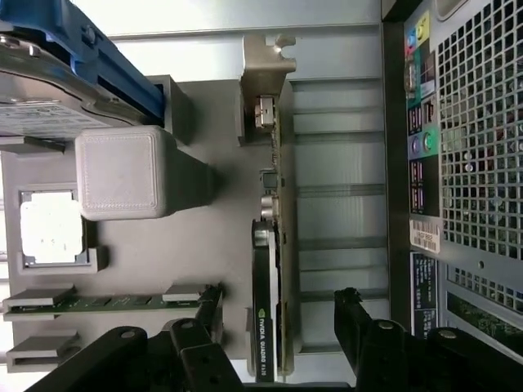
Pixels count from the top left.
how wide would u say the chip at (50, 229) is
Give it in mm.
A gripper closing on the chip at (50, 229) needs an opening of about 47 mm.

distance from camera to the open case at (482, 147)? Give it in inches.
Along the camera's viewing axis, the open case at (482, 147) is 5.9 in out.

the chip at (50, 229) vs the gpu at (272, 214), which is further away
In terms of distance to the camera, between the chip at (50, 229) and the gpu at (272, 214) the larger belongs to the chip.

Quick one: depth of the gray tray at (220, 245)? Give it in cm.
The gray tray at (220, 245) appears at a camera distance of 24.1 cm.

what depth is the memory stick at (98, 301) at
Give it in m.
Seen from the camera, the memory stick at (98, 301) lies at a depth of 0.227 m.

